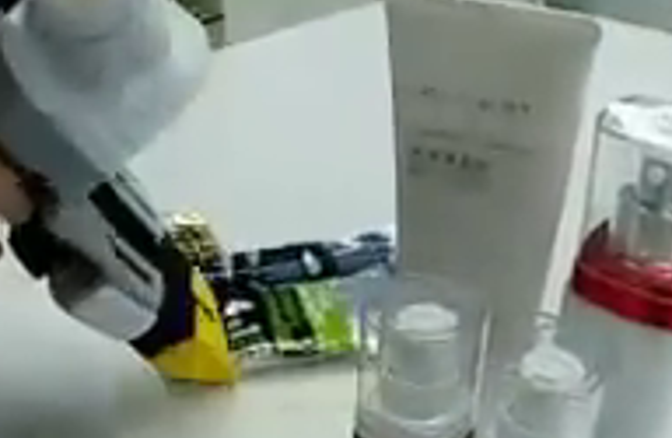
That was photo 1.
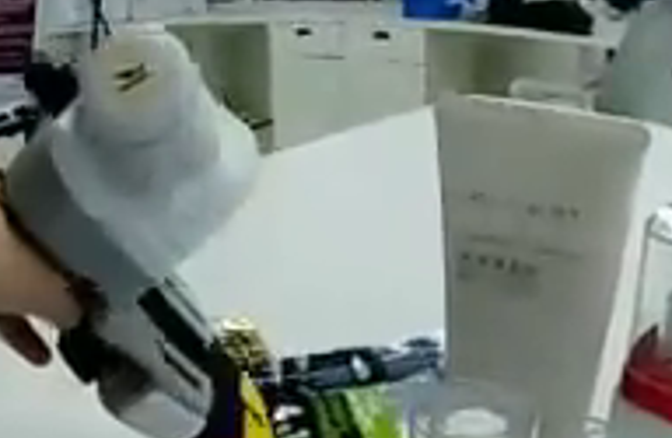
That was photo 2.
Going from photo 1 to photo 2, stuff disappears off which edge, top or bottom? bottom
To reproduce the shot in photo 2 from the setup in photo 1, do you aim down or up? up
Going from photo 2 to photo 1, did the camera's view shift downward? yes
